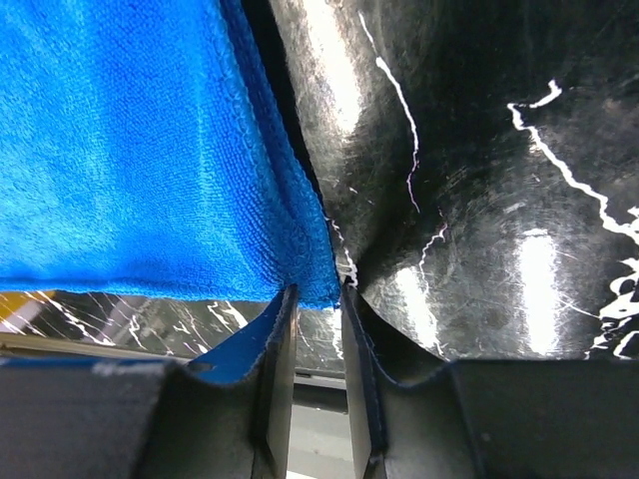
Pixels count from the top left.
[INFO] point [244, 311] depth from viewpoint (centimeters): 18.7
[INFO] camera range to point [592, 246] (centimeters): 10.3
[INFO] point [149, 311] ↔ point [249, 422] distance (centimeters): 18.2
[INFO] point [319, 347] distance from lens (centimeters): 18.6
